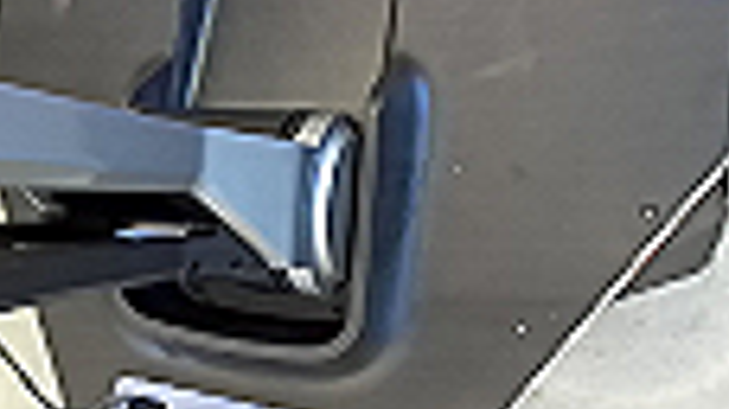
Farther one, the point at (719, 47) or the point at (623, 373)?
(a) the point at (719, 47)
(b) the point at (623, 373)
b
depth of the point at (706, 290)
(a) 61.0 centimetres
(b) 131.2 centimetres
a
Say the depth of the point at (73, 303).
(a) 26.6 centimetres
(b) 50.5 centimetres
b
